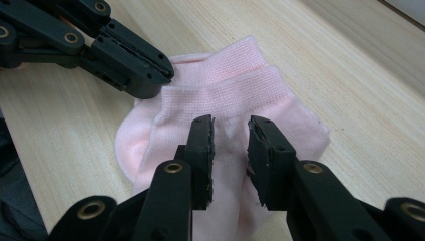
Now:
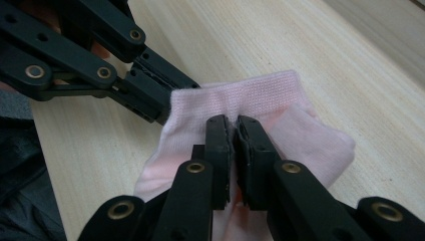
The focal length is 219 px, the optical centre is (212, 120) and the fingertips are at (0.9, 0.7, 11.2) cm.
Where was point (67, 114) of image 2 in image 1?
[36, 97]
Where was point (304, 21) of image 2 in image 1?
[261, 1]
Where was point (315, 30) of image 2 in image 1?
[271, 8]
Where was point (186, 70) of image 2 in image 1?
[153, 43]
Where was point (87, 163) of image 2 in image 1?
[61, 142]
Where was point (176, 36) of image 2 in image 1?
[144, 17]
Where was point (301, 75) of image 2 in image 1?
[261, 47]
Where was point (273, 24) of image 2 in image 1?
[234, 4]
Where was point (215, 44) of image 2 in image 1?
[181, 24]
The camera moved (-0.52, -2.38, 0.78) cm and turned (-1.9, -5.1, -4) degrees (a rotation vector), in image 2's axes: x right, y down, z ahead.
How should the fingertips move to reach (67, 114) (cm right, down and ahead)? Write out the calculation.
In image 1: (36, 97)
Lens distortion: small
With the camera's turn undone = (36, 97) rotated by (1.9, 5.1, 4) degrees = (67, 80)
Parallax in y = 80 − 114 = -34 px
Pixels from centre = 80 − 120 = -40 px
Depth = (focal length × move down − pixels from centre × move ahead) / parallax = (219 × (-2.38) − (-40) × 0.78) / (-34) = (-521.22 − (-31.2)) / (-34) = -490.02 / (-34) = 14.4 cm
Right of the camera = (x − centre x) × depth / focal length = (67 − 212) × 14.4 / 219 = -9.5 cm
Down from the camera = (y − centre y) × depth / focal length = (114 − 120) × 14.4 / 219 = -0.4 cm
Offset = (right, down, depth) − fingertips = (-9.5, -0.4, 14.4) − (0.9, 0.7, 11.2) = (-10.4, -1.1, 3.2) cm
Would closing now pinch that exact spot? no
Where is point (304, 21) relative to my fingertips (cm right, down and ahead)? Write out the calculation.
In image 1: (261, 1)
Lens distortion: small
With the camera's turn undone = (261, 1) rotated by (1.9, 5.1, 4) degrees = (292, -7)
Parallax in y = -7 − 21 = -28 px
Pixels from centre = -7 − 120 = -127 px
Depth = (focal length × move down − pixels from centre × move ahead) / parallax = (219 × (-2.38) − (-127) × 0.78) / (-28) = (-521.22 − (-99.06)) / (-28) = -422.16 / (-28) = 15.1 cm
Right of the camera = (x − centre x) × depth / focal length = (304 − 212) × 15.1 / 219 = 6.3 cm
Down from the camera = (y − centre y) × depth / focal length = (21 − 120) × 15.1 / 219 = -6.8 cm
Offset = (right, down, depth) − fingertips = (6.3, -6.8, 15.1) − (0.9, 0.7, 11.2) = (5.4, -7.5, 3.9) cm
Would closing now pinch that exact spot? no
